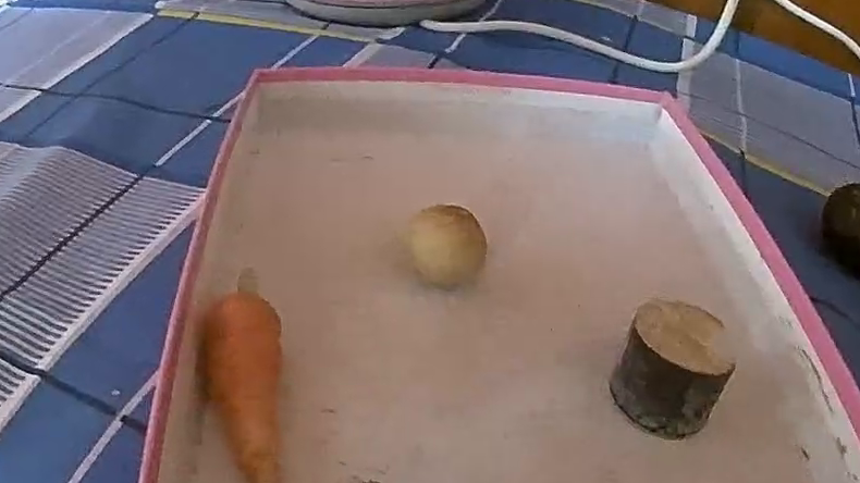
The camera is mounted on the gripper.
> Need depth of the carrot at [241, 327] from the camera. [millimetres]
Around 175 mm
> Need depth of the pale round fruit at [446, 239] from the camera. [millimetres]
Around 212 mm
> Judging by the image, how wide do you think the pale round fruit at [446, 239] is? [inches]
Around 1.0 in
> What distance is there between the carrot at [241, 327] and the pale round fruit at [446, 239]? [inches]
Around 2.8 in
